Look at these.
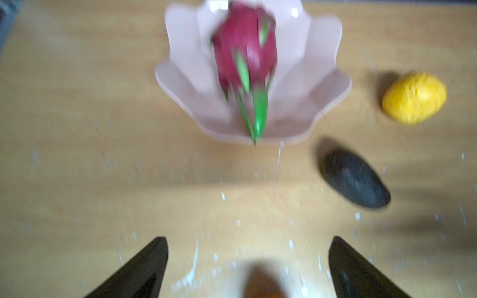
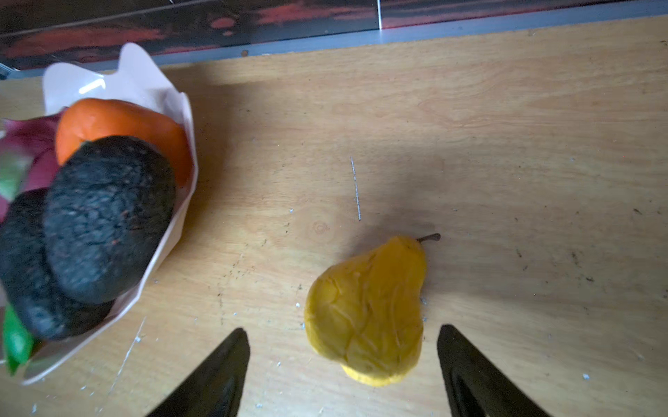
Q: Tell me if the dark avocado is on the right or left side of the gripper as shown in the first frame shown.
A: right
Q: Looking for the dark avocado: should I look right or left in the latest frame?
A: left
